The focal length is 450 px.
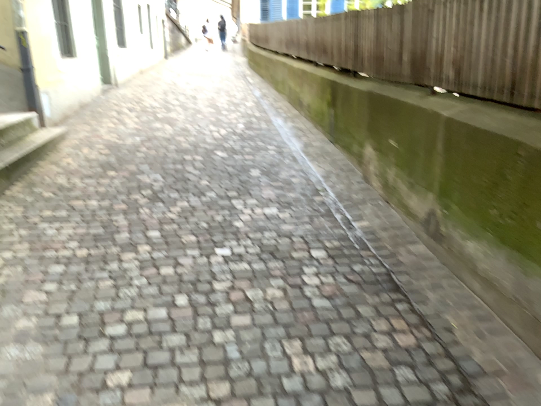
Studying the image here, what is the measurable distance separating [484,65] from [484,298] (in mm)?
1213

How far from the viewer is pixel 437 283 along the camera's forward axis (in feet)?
8.23

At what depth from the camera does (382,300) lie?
238 centimetres

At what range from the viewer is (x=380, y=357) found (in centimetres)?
197

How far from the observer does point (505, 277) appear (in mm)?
2096

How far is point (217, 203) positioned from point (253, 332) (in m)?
1.62

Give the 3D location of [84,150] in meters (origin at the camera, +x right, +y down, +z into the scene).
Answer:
(-1.97, -0.58, 4.91)

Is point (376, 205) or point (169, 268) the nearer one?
point (169, 268)

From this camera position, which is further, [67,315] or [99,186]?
[99,186]

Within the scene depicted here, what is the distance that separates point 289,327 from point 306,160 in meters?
2.80

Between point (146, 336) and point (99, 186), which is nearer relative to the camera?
point (146, 336)

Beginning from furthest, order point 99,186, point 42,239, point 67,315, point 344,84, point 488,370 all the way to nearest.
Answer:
point 344,84 > point 99,186 > point 42,239 > point 67,315 > point 488,370

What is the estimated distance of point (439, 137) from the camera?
2.62m

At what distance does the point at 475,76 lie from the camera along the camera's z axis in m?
2.46

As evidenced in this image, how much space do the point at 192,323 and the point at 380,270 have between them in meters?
1.16

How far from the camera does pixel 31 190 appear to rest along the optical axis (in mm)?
3760

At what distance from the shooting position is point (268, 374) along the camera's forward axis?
186 centimetres

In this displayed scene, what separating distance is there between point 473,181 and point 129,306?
1858 millimetres

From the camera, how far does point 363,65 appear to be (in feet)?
14.3

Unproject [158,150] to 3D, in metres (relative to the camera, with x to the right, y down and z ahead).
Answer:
(-1.19, -0.59, 4.99)

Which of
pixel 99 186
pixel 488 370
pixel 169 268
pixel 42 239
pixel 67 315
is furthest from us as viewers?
pixel 99 186

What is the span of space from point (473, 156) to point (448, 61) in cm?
77

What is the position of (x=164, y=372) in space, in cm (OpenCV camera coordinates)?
(-42, 69, 185)
